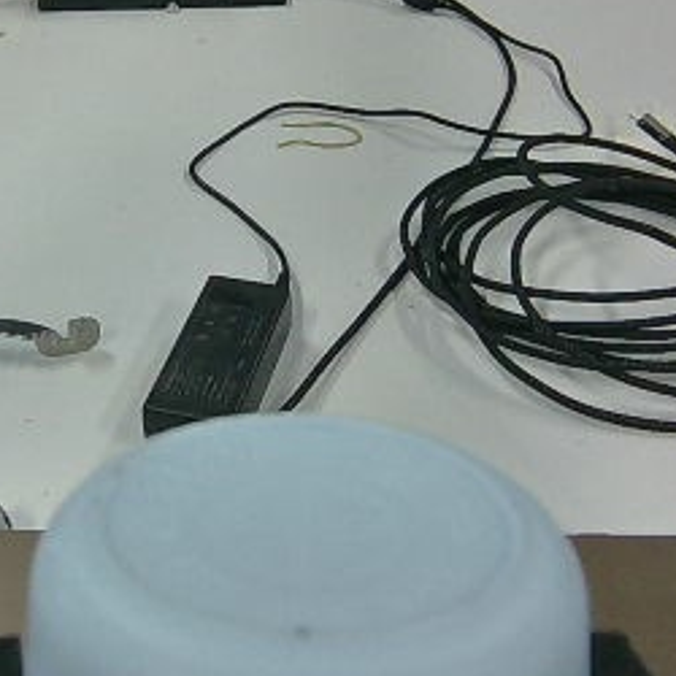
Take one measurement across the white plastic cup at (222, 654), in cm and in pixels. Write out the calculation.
Real size ≈ 5.7 cm
Endpoints: (25, 654), (588, 654)
Size in the image = 588 − 25 = 563 px
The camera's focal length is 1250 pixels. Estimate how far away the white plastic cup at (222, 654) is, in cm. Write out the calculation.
Depth = focal length × real size ÷ size in the image = 1250 × 5.7 ÷ 563 = 12.7 cm
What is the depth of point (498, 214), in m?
0.71
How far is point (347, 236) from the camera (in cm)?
72.6
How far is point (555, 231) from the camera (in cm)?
71.9
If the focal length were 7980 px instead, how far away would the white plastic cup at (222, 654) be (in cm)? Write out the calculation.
Depth = focal length × real size ÷ size in the image = 7980 × 5.7 ÷ 563 = 80.8 cm
